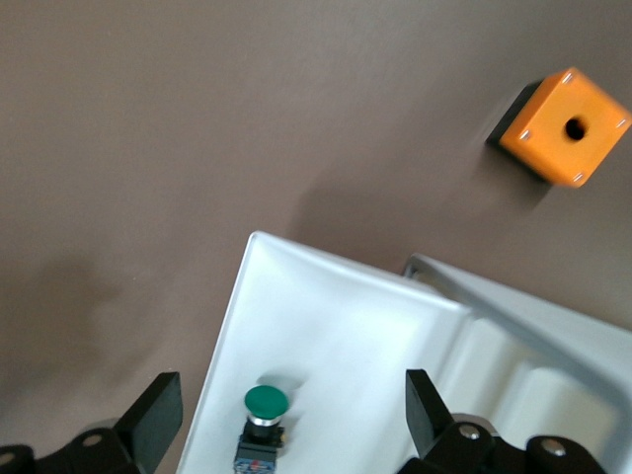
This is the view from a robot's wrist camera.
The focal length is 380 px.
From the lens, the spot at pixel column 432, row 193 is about 15.7 inches away.
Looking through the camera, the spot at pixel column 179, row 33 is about 14.2 inches away.
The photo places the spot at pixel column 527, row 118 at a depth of 13.2 inches.
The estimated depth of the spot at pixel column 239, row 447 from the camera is 12.5 inches.
